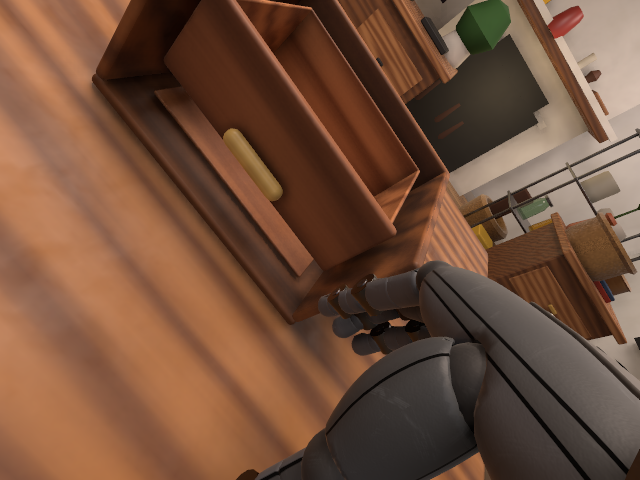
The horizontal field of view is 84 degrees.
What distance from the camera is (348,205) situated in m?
0.228

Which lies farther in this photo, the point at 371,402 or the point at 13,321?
the point at 13,321

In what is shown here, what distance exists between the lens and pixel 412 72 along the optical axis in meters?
2.253

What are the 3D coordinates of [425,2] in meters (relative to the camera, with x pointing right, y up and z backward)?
(1.040, 2.341, -3.503)

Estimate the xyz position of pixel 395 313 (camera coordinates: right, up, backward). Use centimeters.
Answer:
(3.5, -3.4, -16.6)

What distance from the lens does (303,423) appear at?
0.806 feet

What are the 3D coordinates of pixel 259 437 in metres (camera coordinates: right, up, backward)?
(-0.037, -0.121, -0.218)

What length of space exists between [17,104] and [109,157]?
0.164ft

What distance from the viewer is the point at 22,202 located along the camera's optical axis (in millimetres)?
179

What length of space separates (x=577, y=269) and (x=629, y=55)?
85.19 inches

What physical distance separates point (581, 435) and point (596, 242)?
259.9 cm

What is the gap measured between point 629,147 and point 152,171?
4.493m

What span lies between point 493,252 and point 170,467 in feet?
9.468

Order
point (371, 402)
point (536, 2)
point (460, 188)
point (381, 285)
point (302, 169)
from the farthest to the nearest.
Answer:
point (460, 188), point (536, 2), point (302, 169), point (381, 285), point (371, 402)

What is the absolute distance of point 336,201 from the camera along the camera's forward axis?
0.231 metres

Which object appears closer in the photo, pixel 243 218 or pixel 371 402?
pixel 371 402

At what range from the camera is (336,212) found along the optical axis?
0.234 metres

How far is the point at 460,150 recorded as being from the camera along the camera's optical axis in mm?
3728

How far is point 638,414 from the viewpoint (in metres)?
0.052

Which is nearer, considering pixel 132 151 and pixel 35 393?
pixel 35 393

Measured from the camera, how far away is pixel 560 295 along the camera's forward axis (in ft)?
7.440

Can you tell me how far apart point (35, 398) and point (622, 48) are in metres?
4.181

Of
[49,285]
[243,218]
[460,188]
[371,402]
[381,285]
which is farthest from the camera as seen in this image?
[460,188]
